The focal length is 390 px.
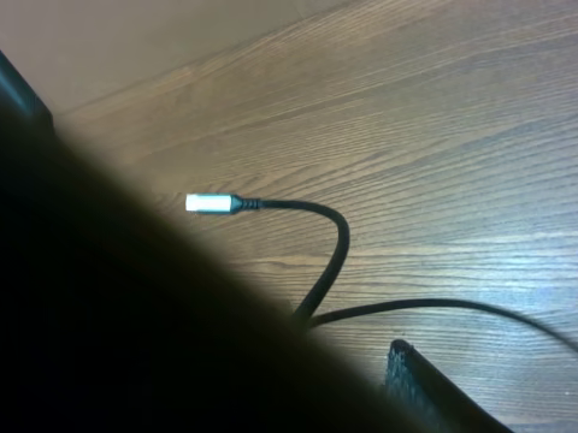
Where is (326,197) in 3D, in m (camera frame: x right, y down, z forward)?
(0.048, -0.024, 0.492)

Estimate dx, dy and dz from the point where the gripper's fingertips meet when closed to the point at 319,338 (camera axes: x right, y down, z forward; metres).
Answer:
(0.032, 0.105, 0.350)

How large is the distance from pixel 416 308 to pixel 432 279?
0.115 feet

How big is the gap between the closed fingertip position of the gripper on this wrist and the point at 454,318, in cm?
33.6

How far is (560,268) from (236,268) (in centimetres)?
36.9

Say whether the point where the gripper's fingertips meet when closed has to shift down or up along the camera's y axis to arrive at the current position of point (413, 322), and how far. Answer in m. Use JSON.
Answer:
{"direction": "down", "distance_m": 0.076}

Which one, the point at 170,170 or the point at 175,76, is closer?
the point at 170,170

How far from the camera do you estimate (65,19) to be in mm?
635

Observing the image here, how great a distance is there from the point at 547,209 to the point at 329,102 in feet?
0.969

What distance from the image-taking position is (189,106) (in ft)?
2.208

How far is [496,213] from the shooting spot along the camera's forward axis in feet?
1.279

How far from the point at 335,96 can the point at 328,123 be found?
40 mm

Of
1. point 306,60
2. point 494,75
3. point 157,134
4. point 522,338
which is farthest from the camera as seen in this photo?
point 157,134

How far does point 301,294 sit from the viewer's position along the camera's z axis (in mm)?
472

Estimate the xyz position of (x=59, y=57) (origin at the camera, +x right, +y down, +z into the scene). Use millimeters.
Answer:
(-418, -291, 719)

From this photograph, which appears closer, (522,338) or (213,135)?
(522,338)

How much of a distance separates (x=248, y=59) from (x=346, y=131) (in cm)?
24.0

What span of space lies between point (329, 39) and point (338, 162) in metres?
0.202

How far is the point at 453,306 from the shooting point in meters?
0.386

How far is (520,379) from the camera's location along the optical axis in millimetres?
342

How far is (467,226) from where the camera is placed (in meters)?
0.400

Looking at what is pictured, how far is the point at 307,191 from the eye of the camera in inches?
20.03

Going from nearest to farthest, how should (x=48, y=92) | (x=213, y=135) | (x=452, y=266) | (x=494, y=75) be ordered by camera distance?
(x=452, y=266), (x=494, y=75), (x=213, y=135), (x=48, y=92)

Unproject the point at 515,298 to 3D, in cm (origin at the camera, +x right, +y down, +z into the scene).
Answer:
(21.5, 7.8, 36.1)

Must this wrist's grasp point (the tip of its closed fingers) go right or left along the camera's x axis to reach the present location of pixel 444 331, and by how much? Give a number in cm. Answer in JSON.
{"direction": "right", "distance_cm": 15.2}

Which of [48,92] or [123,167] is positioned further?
[48,92]

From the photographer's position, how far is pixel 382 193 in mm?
457
